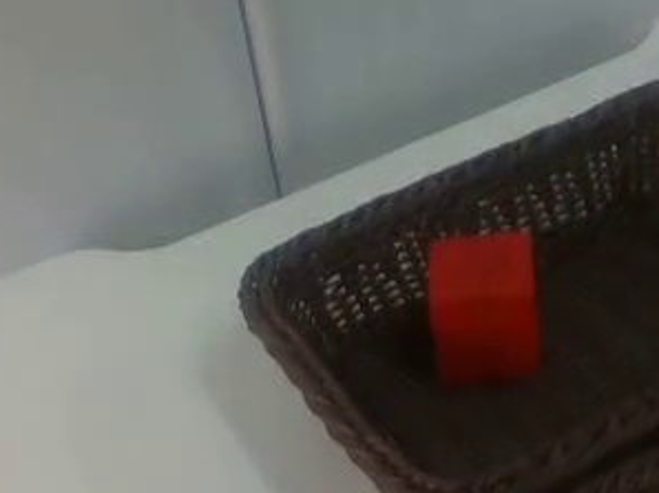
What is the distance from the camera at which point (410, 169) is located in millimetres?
798

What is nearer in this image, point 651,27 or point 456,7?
point 456,7

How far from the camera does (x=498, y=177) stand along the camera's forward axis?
2.229ft

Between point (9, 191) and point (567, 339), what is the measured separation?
1.011ft

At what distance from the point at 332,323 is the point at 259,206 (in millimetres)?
184

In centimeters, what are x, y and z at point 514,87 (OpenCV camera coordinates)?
(11.9, -10.3, 87.8)

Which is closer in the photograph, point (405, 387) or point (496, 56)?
point (405, 387)

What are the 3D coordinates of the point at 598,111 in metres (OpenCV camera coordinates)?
(0.140, -0.070, 0.703)

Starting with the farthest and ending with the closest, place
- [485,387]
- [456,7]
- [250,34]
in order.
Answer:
[456,7]
[250,34]
[485,387]

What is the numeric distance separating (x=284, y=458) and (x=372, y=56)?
27.5cm

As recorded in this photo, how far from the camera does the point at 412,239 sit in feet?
2.192

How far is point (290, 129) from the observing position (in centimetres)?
81.0

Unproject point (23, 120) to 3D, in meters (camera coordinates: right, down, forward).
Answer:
(-0.157, -0.065, 0.725)

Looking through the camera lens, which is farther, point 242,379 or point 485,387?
point 242,379

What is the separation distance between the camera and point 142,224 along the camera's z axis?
2.615 feet

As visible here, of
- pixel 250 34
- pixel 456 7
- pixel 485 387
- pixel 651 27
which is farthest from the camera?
pixel 651 27

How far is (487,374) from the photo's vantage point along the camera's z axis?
63.4 centimetres

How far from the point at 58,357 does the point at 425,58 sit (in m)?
0.286

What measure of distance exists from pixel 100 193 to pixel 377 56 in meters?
0.180

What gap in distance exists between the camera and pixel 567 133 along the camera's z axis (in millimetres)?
692

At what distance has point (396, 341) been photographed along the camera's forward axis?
668 mm

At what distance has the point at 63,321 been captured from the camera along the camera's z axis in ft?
2.414

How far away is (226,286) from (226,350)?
1.94 inches
